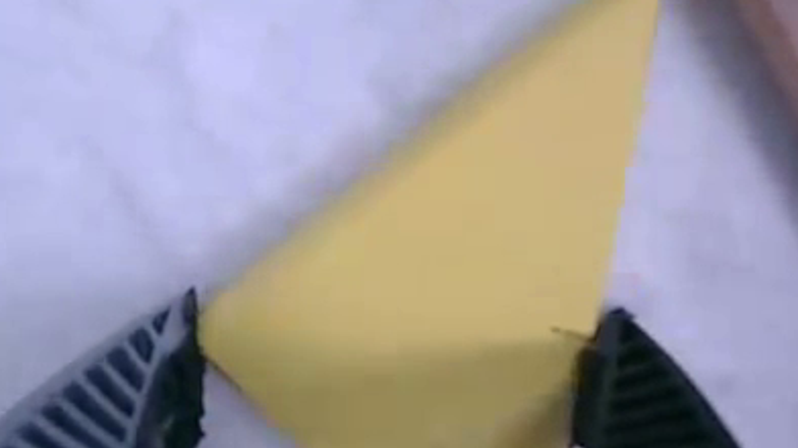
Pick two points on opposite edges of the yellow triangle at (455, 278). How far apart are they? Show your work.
Real size ≈ 4.0 cm
Edge pixels: (285, 244), (597, 307)
Apparent size = √((597 − 285)² + (307 − 244)²) = 318 px
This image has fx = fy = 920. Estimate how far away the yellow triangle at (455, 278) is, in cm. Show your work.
Depth = focal length × real size / apparent size = 920 × 4.0 / 318 = 11.6 cm
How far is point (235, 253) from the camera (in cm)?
12.1
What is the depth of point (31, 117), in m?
0.114
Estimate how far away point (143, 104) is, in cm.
11.3
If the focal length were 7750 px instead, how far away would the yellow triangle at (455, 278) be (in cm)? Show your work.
Depth = focal length × real size / apparent size = 7750 × 4.0 / 318 = 97.5 cm
